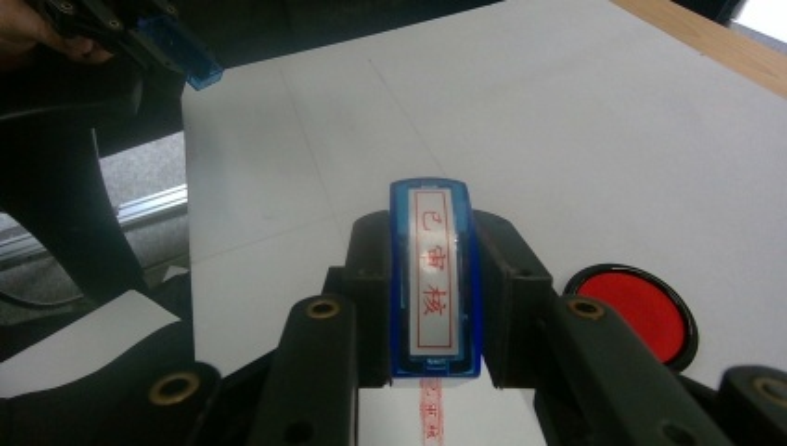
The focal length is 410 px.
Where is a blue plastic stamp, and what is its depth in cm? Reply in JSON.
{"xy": [435, 300], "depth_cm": 8.8}
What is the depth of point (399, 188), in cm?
10.3
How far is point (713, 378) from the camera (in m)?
0.209
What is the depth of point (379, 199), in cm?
30.8
